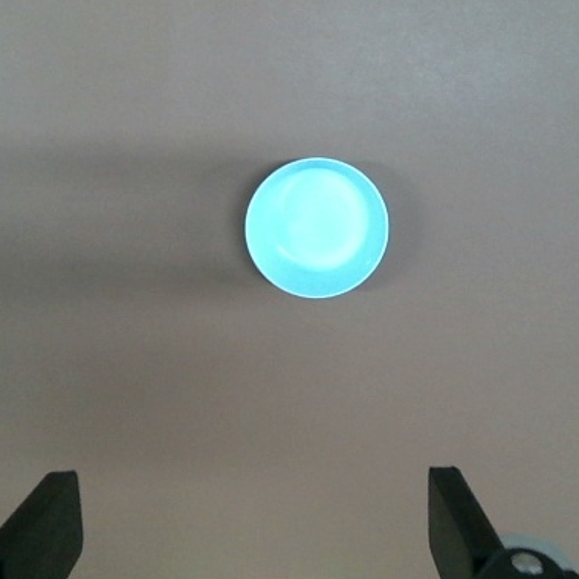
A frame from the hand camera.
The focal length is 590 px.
Q: In the left-right direction, how far is the blue bowl located at <315, 216> from the fingers? Measure in millimetres.
A: right: 33
Q: The blue bowl located at <315, 216>: how far above or below the gripper axis, as the wrist camera sees it? Measure in millimetres.
A: up: 59
Q: How much distance separates the camera from the blue bowl located at <315, 216>? Measure in millimetres. Digits only.
A: 530
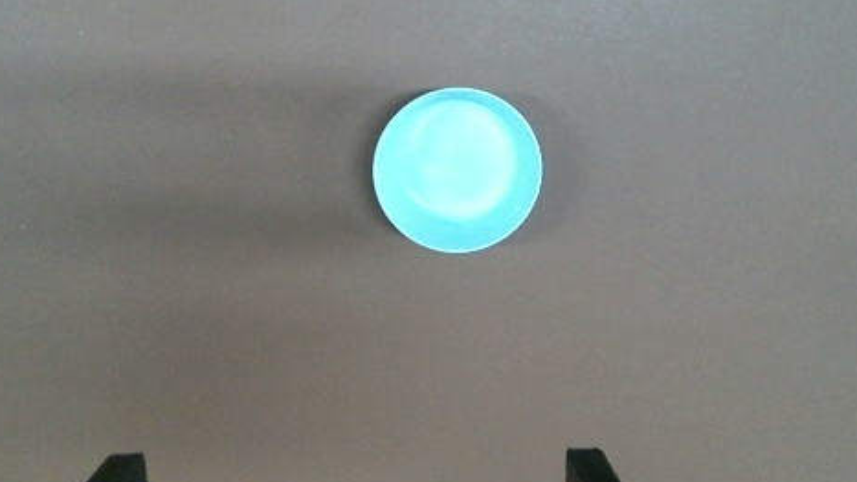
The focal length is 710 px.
Q: In the left-right direction, how far is the blue bowl located at <459, 160> from the fingers? Measure in millimetres.
A: right: 56
Q: The blue bowl located at <459, 160>: how far above or below the gripper axis, as the wrist camera sees it? Measure in millimetres.
A: up: 49
Q: How much distance separates the camera from the blue bowl located at <459, 160>? Measure in millimetres. Digits only.
A: 540
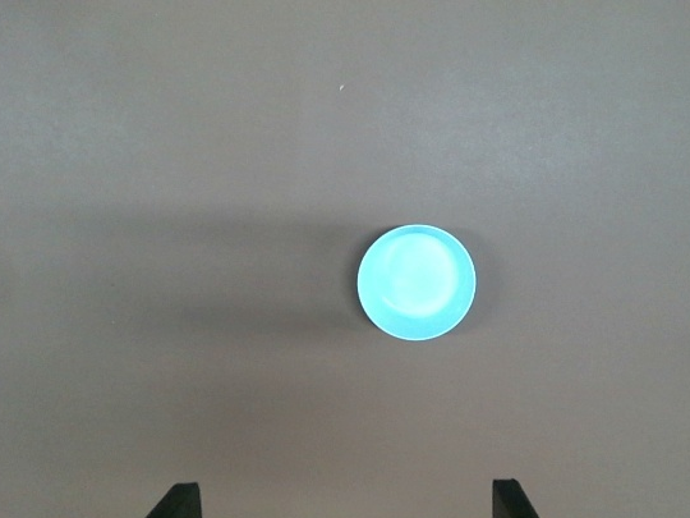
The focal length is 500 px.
Q: In the left-right direction, how far is the blue bowl located at <415, 275> from the fingers? Measure in millimetres.
A: right: 53
Q: The blue bowl located at <415, 275>: how far above or below the gripper axis, as the wrist camera sees it? Measure in millimetres.
A: up: 52
Q: How much distance separates the camera from the blue bowl located at <415, 275>? Measure in millimetres. Digits only.
A: 538
